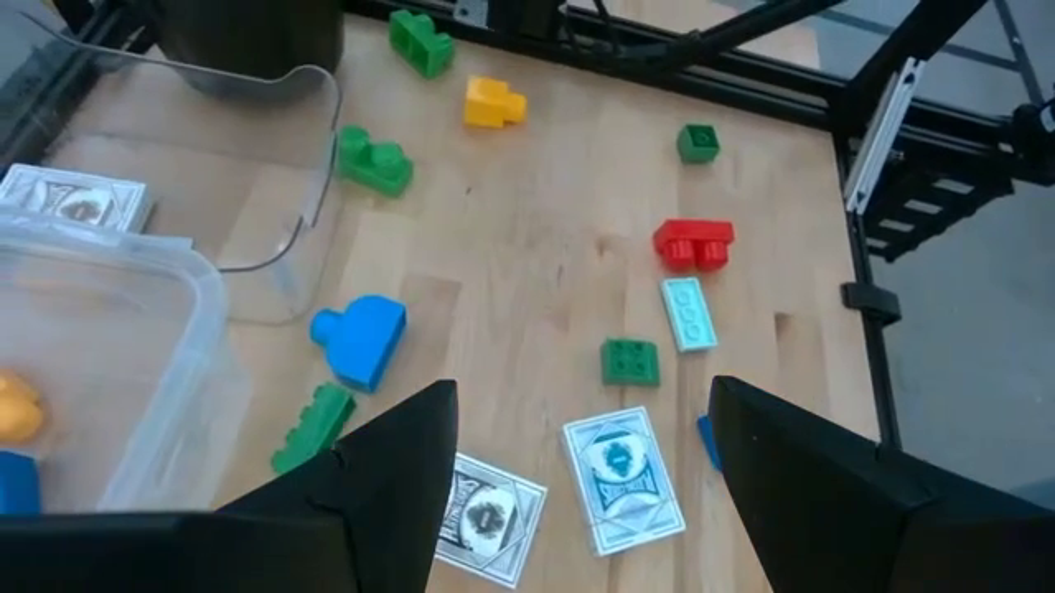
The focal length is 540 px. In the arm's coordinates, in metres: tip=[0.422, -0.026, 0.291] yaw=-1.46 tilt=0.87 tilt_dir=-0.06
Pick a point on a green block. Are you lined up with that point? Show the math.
Green block: pixel (309, 430)
Where the gripper would land if lowered straight down: (464, 532)
Gap right in the picture ≈ -0.103 m
Gap up in the picture ≈ 0.057 m
Picture right, in the arm's axes = (cos(yaw), sin(yaw)) = (cos(-1.46), sin(-1.46)) = (0.111, -0.994)
Picture up, in the arm's axes = (-sin(yaw), cos(yaw)) = (0.994, 0.111)
Move = gap right × picture right + gap up × picture up = -0.103 × (0.111, -0.994) + 0.057 × (0.994, 0.111) = (0.045, 0.109) m
Target = tip + move = (0.422, -0.026) + (0.045, 0.109) = (0.467, 0.083) m
Distance to move = √(0.045² + 0.109²) = 0.118 m
Lined up (within 0.02 m)? 0.118 ≥ 0.02, so no
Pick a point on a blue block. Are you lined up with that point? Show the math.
Blue block: pixel (358, 336)
Where the gripper would land if lowered straight down: (464, 532)
Gap right in the picture ≈ -0.082 m
Gap up in the picture ≈ 0.123 m
Picture right, in the arm's axes = (cos(yaw), sin(yaw)) = (cos(-1.46), sin(-1.46)) = (0.111, -0.994)
Picture up, in the arm's axes = (-sin(yaw), cos(yaw)) = (0.994, 0.111)
Move = gap right × picture right + gap up × picture up = -0.082 × (0.111, -0.994) + 0.123 × (0.994, 0.111) = (0.113, 0.095) m
Target = tip + move = (0.422, -0.026) + (0.113, 0.095) = (0.535, 0.069) m
Distance to move = √(0.113² + 0.095²) = 0.148 m
Lined up (within 0.02 m)? 0.148 ≥ 0.02, so no
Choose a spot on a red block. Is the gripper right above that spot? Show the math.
Red block: pixel (696, 244)
Where the gripper would land if lowered straight down: (464, 532)
Gap right in the picture ≈ 0.189 m
Gap up in the picture ≈ 0.239 m
Picture right, in the arm's axes = (cos(yaw), sin(yaw)) = (cos(-1.46), sin(-1.46)) = (0.111, -0.994)
Picture up, in the arm's axes = (-sin(yaw), cos(yaw)) = (0.994, 0.111)
Move = gap right × picture right + gap up × picture up = 0.189 × (0.111, -0.994) + 0.239 × (0.994, 0.111) = (0.259, -0.161) m
Target = tip + move = (0.422, -0.026) + (0.259, -0.161) = (0.681, -0.187) m
Distance to move = √(0.259² + (-0.161)²) = 0.305 m
Lined up (within 0.02 m)? 0.305 ≥ 0.02, so no
